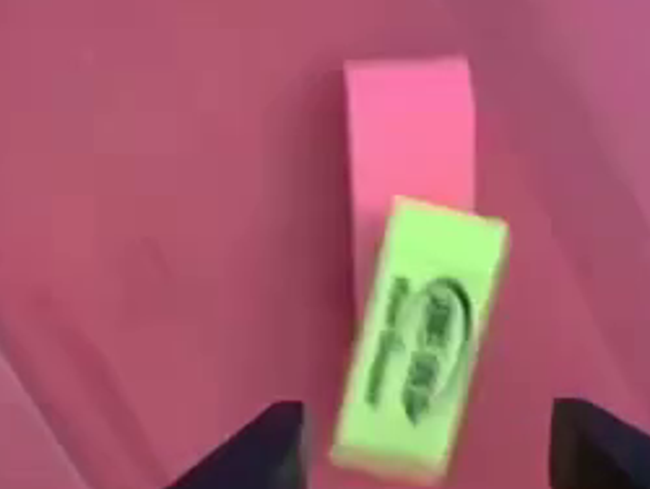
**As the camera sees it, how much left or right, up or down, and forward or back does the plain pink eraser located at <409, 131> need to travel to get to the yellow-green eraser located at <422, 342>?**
0.002 m right, 0.036 m down, 0.005 m back.

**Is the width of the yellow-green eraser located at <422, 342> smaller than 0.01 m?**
No.

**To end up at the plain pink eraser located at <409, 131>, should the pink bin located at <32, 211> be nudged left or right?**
Right.

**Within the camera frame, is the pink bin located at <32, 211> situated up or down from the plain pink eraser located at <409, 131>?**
Down.

